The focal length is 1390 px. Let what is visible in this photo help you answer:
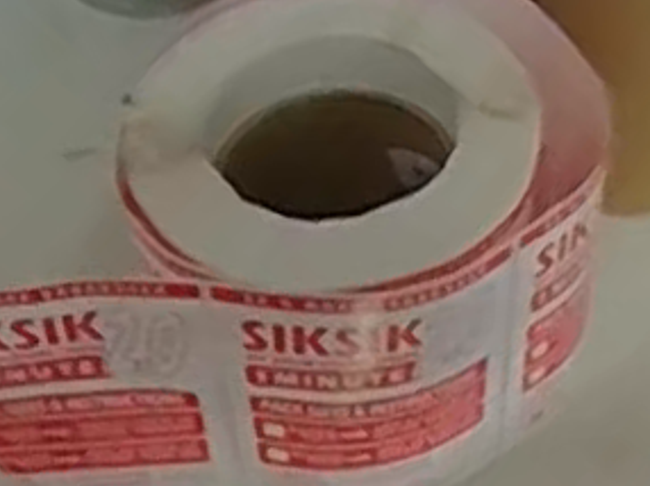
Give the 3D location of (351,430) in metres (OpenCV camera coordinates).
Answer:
(0.008, 0.061, 0.449)

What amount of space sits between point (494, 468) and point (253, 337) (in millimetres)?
128

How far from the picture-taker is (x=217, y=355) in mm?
428

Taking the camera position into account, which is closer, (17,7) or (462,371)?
(462,371)

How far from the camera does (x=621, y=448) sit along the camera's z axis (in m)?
0.506

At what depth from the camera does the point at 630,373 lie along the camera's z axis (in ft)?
1.728

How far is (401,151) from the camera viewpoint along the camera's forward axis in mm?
494

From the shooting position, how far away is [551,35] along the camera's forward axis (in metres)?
0.468

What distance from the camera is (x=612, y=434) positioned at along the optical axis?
1.672 feet

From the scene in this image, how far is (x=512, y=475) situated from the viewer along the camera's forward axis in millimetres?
502

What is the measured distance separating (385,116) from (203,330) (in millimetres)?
110

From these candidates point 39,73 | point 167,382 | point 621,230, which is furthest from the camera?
point 39,73

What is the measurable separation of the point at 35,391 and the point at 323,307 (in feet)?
0.339

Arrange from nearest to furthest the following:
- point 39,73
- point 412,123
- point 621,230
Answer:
1. point 412,123
2. point 621,230
3. point 39,73

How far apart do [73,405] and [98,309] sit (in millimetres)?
50

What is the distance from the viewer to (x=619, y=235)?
565 mm

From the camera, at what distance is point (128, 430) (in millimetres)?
460

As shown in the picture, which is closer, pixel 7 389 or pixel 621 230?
pixel 7 389

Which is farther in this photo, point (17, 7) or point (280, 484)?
point (17, 7)

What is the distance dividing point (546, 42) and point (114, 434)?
0.641 ft

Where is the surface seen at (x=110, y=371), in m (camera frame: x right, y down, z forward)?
(-0.067, 0.040, 0.438)

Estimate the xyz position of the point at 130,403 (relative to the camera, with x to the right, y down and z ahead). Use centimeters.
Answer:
(-6.2, 5.2, 45.0)
